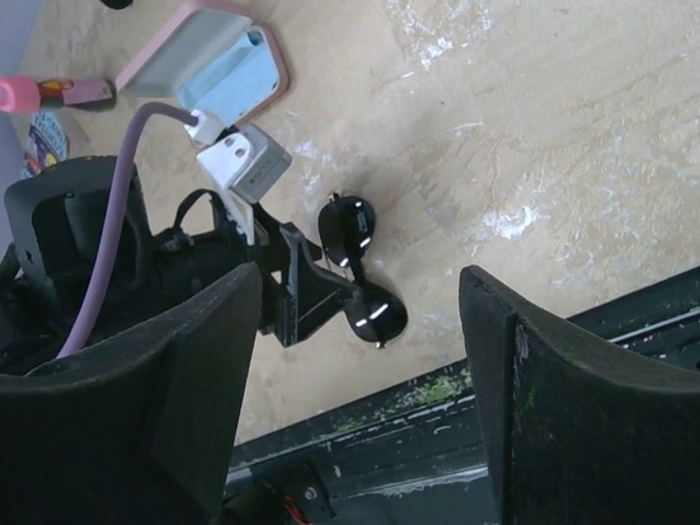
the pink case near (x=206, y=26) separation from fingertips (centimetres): 39.2
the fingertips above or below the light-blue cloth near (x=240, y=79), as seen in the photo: below
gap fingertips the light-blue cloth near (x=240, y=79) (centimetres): 41.8
